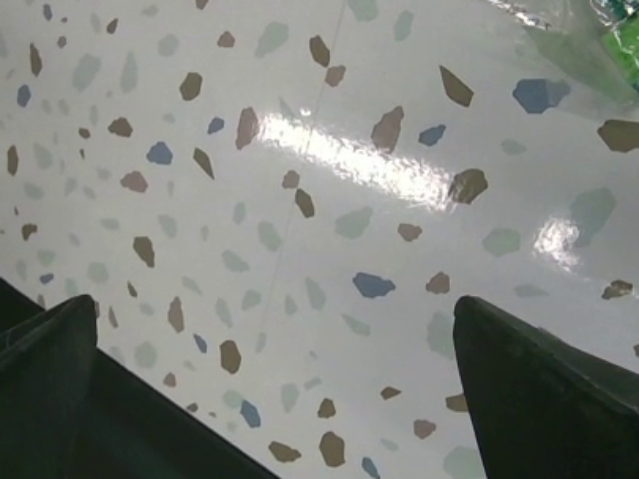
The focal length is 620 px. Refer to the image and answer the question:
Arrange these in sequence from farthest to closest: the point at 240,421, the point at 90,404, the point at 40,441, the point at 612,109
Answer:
1. the point at 90,404
2. the point at 240,421
3. the point at 612,109
4. the point at 40,441

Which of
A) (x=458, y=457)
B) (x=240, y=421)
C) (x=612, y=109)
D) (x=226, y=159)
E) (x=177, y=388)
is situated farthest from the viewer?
(x=177, y=388)

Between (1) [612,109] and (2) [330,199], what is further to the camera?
(2) [330,199]

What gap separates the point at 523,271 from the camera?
0.239 metres

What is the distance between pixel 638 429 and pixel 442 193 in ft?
0.581

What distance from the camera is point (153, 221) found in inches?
13.19

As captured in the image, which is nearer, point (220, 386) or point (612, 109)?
point (612, 109)

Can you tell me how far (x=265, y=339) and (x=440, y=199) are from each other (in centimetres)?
11.7

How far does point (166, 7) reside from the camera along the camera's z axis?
0.302 meters

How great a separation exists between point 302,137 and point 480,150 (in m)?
0.079

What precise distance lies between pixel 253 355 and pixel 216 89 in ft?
0.440

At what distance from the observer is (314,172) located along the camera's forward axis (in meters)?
0.277

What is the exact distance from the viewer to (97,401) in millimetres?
389

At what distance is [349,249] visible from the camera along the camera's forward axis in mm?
276

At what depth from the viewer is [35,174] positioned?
1.256 feet

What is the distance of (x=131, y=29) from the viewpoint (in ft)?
1.039

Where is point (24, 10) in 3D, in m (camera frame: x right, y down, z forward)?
(-0.177, -0.138, 0.358)

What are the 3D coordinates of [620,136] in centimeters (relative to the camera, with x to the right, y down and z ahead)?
(10.0, -3.5, 21.3)

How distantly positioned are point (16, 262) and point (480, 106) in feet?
1.076

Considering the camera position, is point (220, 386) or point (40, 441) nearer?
point (40, 441)

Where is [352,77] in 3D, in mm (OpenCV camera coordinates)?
(13, -67, 259)

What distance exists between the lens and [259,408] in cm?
32.2

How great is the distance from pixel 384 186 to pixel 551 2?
3.59 inches
